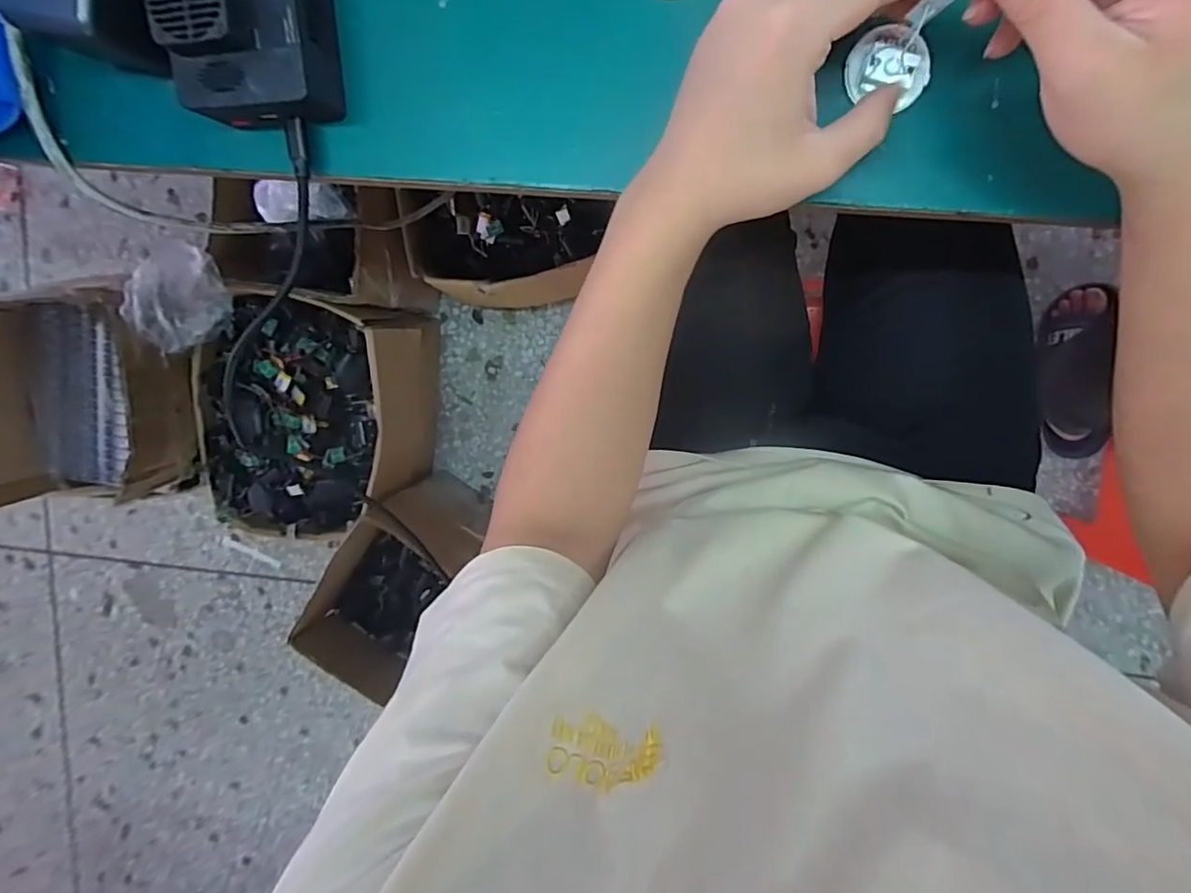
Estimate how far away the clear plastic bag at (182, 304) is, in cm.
80.7
